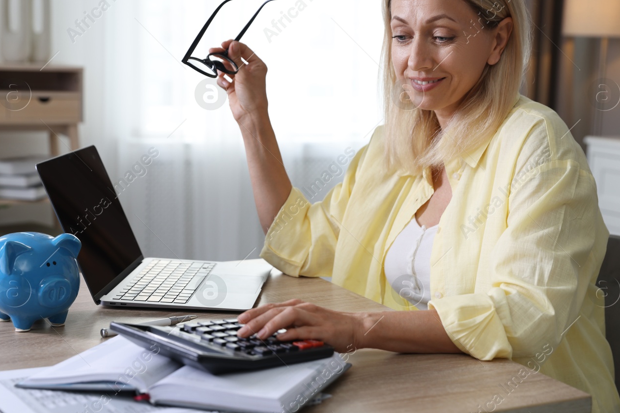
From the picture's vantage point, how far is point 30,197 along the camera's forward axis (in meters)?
2.64

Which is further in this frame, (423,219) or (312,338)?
(423,219)

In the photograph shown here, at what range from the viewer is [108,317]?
1.02 meters

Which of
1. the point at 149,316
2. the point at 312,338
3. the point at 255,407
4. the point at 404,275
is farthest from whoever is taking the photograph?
the point at 404,275

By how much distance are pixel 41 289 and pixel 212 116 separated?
2.44 metres

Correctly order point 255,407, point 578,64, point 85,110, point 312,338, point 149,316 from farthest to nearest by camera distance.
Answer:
point 578,64 > point 85,110 > point 149,316 > point 312,338 > point 255,407

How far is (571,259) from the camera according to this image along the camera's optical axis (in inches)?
37.8

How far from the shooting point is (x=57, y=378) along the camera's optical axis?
0.73 m

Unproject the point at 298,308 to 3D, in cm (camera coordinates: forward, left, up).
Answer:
(87, 1, -13)

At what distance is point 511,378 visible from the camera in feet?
2.68

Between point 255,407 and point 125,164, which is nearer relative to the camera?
point 255,407

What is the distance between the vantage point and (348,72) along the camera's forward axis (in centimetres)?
352

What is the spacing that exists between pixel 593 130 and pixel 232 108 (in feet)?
9.75

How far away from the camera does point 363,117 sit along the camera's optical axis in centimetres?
360

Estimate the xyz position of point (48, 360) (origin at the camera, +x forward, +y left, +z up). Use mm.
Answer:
(837, 314, -185)

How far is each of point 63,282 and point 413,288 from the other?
631 millimetres

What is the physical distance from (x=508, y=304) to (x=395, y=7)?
2.02 ft

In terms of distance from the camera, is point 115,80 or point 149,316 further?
point 115,80

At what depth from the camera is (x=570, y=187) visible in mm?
1006

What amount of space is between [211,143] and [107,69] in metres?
0.58

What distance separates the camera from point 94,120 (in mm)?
3178

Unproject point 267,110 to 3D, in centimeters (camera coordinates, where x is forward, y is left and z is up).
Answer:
(144, 9, 20)

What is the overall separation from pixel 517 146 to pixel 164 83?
2.40 meters
